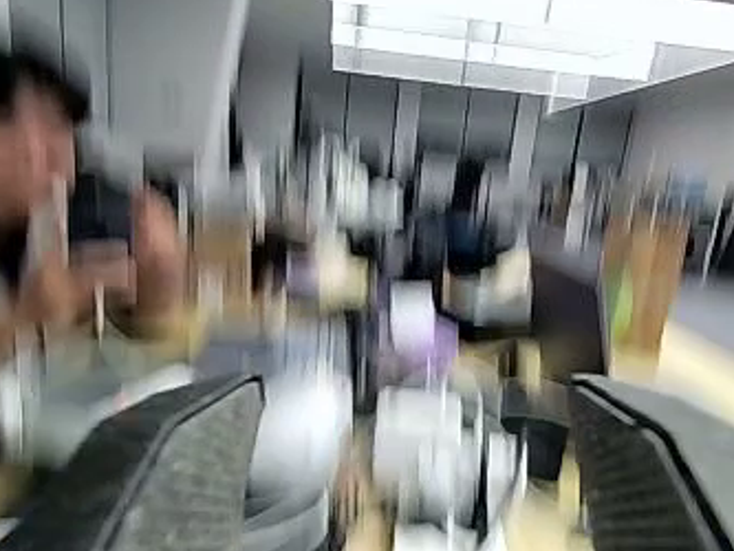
Input: Quick one: depth of point column 686, row 521?
(1) 3.9 centimeters (2) 5.7 centimeters
Output: (2)
Input: Quick one: depth of point column 285, row 523?
(1) 52.0 centimeters (2) 81.8 centimeters
Output: (1)
Input: Quick one: depth of point column 404, row 472?
(1) 96.6 centimeters (2) 57.9 centimeters
Output: (2)
Input: Quick one: depth of point column 29, row 98?
(1) 200.5 centimeters (2) 94.6 centimeters
Output: (2)
Input: Quick one: depth of point column 179, row 503?
(1) 7.1 centimeters (2) 4.7 centimeters (3) 16.3 centimeters (4) 10.8 centimeters
Output: (1)
Input: Quick one: depth of point column 644, row 340?
(1) 134.2 centimeters (2) 24.0 centimeters (3) 75.7 centimeters (4) 42.7 centimeters
Output: (1)
Input: Let me know the depth of point column 602, row 466.
(1) 2.8 centimeters (2) 13.7 centimeters (3) 8.0 centimeters (4) 4.7 centimeters
Output: (3)
Input: How far is point column 29, row 98 away from point column 644, row 340?
(1) 488.1 centimeters (2) 114.1 centimeters (3) 55.2 centimeters (4) 236.0 centimeters
Output: (2)
